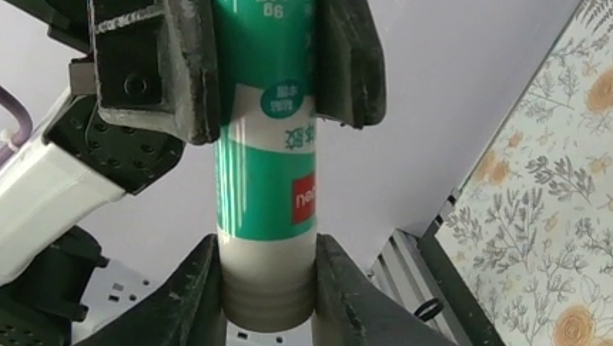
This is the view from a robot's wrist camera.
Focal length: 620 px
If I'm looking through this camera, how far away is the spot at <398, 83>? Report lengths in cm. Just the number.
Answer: 76.3
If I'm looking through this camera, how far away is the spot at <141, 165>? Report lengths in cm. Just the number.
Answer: 30.4
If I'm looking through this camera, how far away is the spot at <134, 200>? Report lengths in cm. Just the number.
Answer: 78.2
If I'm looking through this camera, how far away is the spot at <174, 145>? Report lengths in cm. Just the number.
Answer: 29.7
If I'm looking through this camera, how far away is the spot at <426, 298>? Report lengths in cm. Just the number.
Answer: 67.8
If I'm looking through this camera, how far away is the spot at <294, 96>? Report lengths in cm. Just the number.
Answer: 10.6
